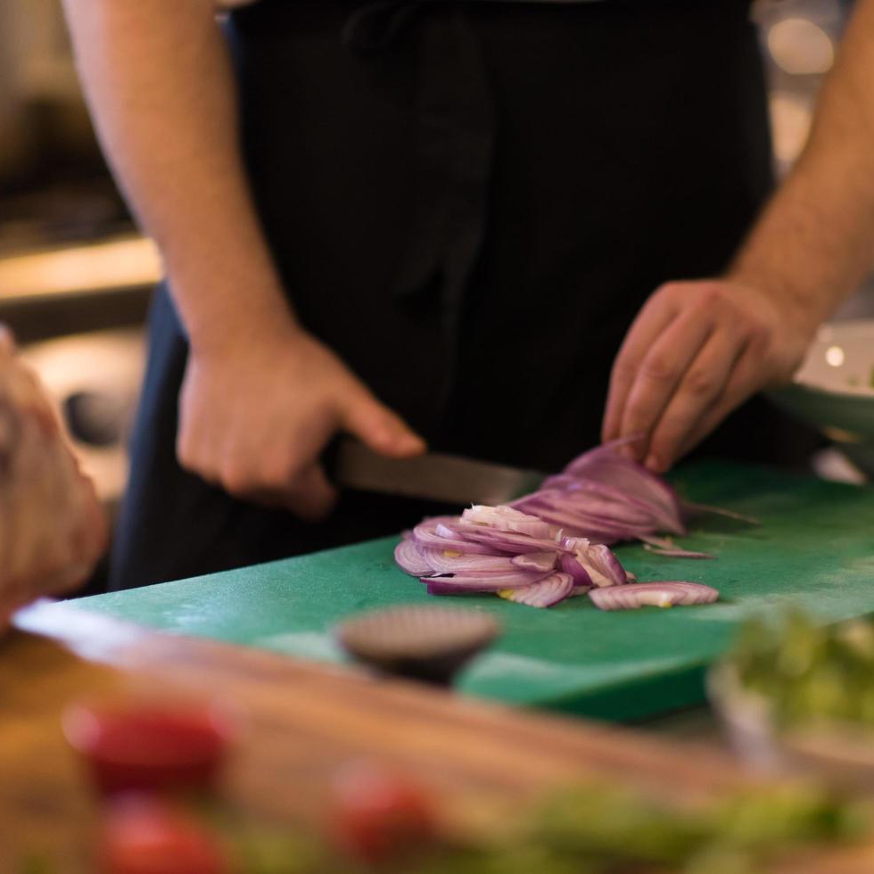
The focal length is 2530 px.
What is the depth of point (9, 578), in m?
1.13
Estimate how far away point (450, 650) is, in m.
1.02
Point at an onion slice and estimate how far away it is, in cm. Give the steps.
Location: (481, 582)
Endpoints: (425, 586), (548, 574)
Size in the image = sqrt((548 - 425)^2 + (586 - 574)^2) = 124 px
True size: about 6.3 cm
Depth = focal length * true size / size in the image = 2530 * 6.3 / 124 = 128.5 cm
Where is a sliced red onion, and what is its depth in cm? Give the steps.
Location: (652, 595)
Endpoints: (589, 597), (719, 592)
Size in the image = sqrt((719 - 589)^2 + (597 - 592)^2) = 130 px
True size: about 6.5 cm
Depth = focal length * true size / size in the image = 2530 * 6.5 / 130 = 126.5 cm
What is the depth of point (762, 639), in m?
0.97
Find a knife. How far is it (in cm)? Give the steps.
Location: (428, 474)
Endpoints: (325, 464), (535, 488)
Size in the image = sqrt((535 - 325)^2 + (488 - 464)^2) = 211 px
True size: about 12.6 cm
Depth = focal length * true size / size in the image = 2530 * 12.6 / 211 = 151.1 cm
